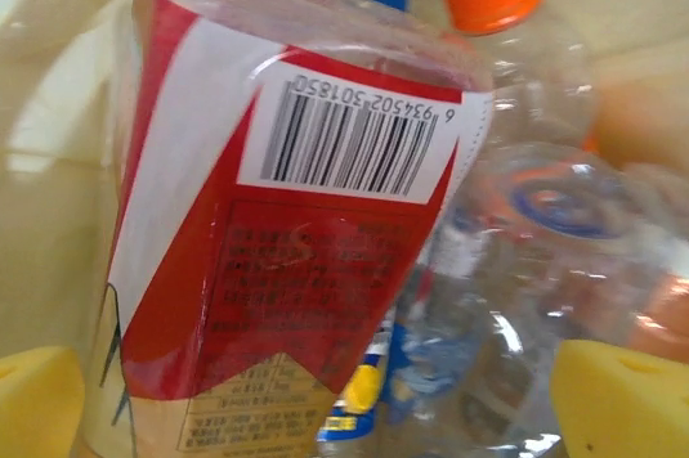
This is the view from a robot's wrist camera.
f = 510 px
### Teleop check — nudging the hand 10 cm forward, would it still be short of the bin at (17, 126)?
nope

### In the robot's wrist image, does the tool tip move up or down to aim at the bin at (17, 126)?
up

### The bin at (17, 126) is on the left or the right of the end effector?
left

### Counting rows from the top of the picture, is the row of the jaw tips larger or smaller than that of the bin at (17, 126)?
larger

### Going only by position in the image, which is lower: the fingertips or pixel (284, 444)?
pixel (284, 444)

